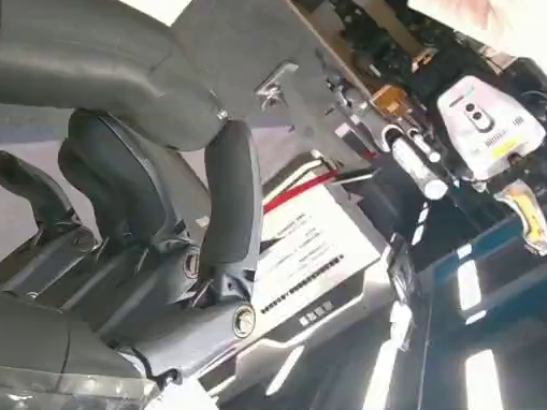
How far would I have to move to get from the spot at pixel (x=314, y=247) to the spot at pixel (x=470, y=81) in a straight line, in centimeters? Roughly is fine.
533 centimeters

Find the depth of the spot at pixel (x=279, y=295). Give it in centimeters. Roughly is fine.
723 centimeters

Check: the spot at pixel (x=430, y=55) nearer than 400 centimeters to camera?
yep

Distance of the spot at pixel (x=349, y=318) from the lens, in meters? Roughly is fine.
7.01 meters

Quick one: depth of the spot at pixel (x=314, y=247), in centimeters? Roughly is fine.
702 centimeters

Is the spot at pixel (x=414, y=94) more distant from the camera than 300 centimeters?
nope

